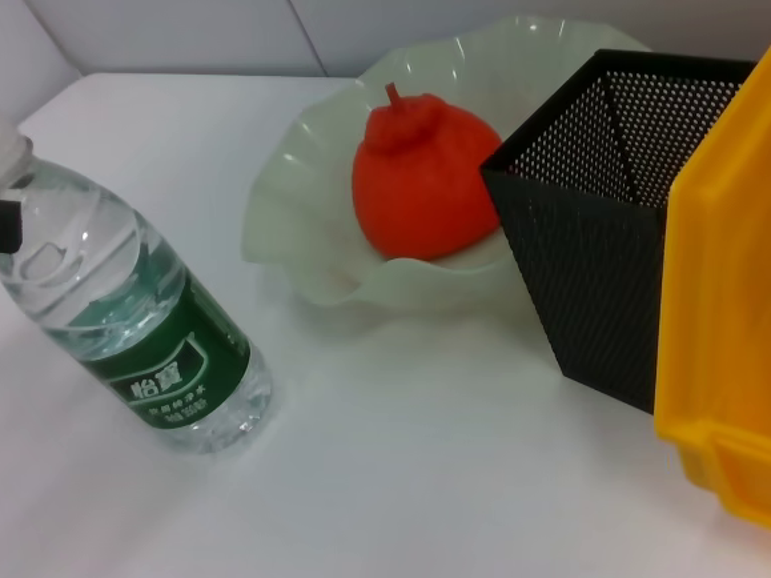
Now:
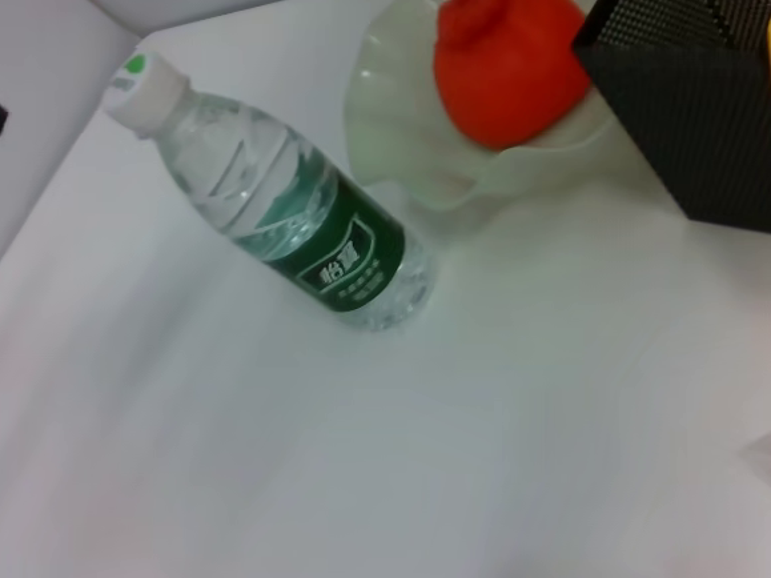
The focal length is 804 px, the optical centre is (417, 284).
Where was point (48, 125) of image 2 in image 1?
out of view
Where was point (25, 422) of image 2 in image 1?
out of view
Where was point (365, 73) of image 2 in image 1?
[288, 157]
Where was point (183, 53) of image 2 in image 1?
[117, 99]
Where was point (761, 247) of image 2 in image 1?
[627, 420]
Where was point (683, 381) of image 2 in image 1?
[521, 545]
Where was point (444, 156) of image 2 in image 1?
[342, 256]
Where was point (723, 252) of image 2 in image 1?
[590, 417]
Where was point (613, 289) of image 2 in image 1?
[473, 430]
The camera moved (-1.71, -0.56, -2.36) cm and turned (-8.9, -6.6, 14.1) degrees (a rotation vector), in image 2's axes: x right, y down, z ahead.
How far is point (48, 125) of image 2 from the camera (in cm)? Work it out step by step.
In image 1: out of view, so can't triangulate
Depth by eye ~ 86.7 cm
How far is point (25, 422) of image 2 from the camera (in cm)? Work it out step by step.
In image 1: out of view, so can't triangulate
Depth by eye ~ 62.2 cm
